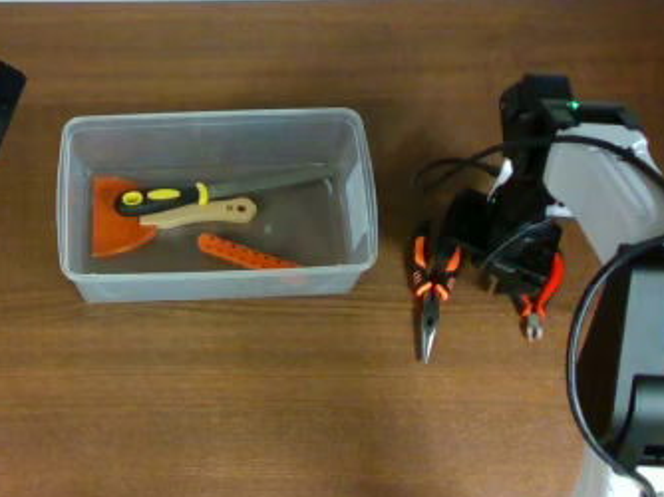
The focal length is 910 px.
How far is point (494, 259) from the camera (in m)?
0.86
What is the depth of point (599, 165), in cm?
64.3
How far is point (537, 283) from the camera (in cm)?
86.2
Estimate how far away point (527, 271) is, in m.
0.86
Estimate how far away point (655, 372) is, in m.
0.53
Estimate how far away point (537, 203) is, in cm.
77.8
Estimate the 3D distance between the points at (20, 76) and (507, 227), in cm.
47.3
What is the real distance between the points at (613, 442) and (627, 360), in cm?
5.4
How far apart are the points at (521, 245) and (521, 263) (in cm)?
3.0
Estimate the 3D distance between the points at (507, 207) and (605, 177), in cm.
18.2
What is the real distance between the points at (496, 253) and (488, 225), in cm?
3.0
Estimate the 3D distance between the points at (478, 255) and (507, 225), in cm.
5.8
